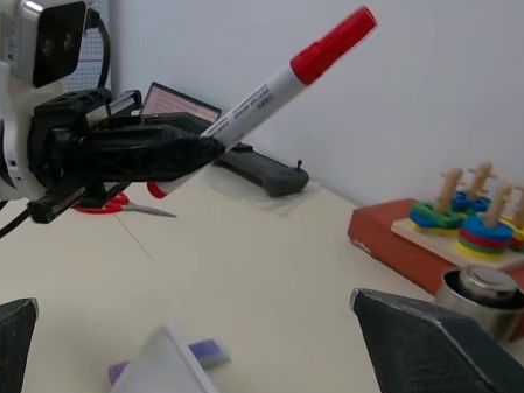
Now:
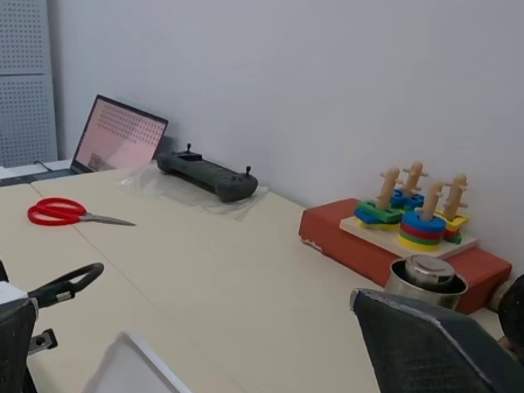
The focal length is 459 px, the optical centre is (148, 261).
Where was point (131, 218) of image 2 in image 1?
[173, 209]
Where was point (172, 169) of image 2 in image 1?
[220, 160]
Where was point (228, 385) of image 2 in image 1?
[252, 389]
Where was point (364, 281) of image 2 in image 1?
[414, 288]
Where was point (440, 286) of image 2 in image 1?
[498, 301]
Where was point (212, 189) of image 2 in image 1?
[260, 182]
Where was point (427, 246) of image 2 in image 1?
[489, 256]
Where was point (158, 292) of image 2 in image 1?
[191, 287]
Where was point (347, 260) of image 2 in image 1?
[397, 265]
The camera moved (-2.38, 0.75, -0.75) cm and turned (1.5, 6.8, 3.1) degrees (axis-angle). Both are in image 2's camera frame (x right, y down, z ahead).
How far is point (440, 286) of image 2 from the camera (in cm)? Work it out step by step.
In image 1: (498, 301)
Lens distortion: too large to triangulate
Depth ≈ 50.0 cm
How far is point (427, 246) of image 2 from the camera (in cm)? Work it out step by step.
In image 1: (489, 256)
Lens distortion: too large to triangulate
Depth ≈ 57.4 cm
